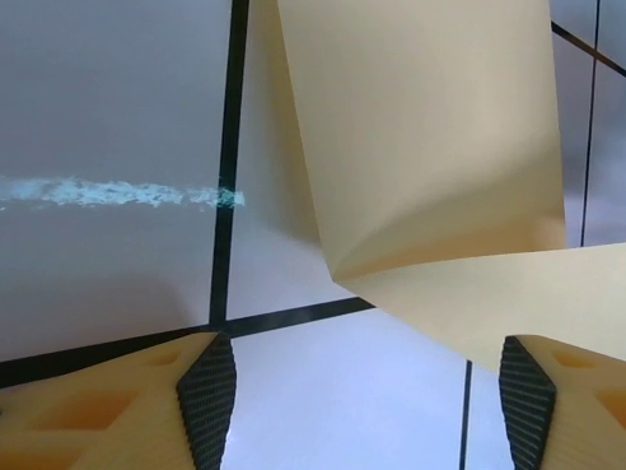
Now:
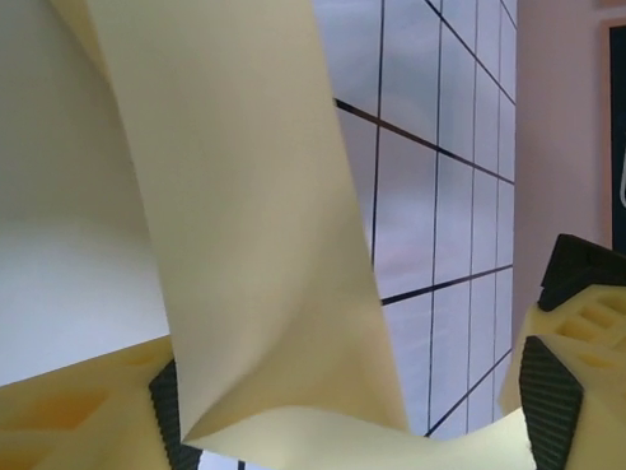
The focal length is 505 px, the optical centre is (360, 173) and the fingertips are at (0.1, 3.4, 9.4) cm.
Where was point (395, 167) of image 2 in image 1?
[608, 106]
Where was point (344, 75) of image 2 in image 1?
[564, 2]
